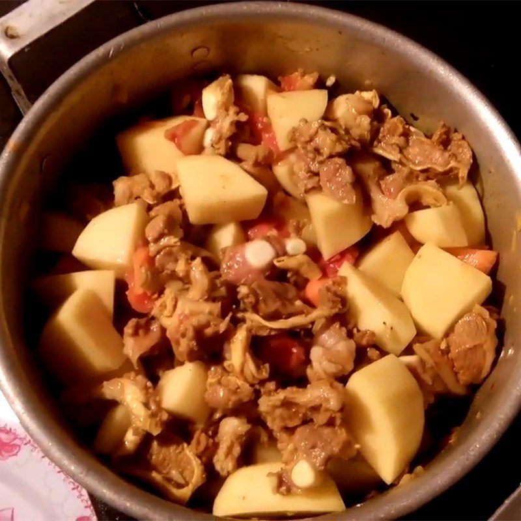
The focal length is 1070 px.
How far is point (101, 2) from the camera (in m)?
0.54
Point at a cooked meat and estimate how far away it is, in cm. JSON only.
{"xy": [301, 404], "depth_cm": 49.1}
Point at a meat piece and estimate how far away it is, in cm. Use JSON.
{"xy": [425, 150], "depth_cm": 54.6}
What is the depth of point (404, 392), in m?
0.49
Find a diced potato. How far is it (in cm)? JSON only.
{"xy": [386, 415], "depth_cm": 48.6}
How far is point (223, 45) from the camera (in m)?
0.55
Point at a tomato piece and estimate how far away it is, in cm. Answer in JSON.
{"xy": [475, 257], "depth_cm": 53.8}
